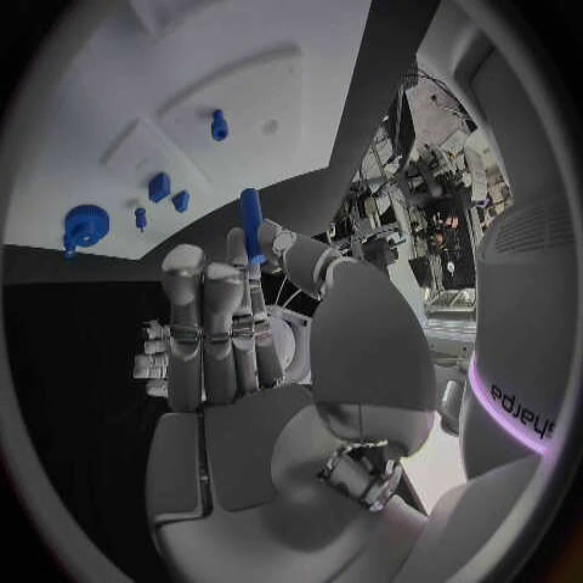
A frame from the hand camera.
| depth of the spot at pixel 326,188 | 293 mm |
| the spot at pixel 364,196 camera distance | 1172 mm |
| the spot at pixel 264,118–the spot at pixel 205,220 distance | 182 mm |
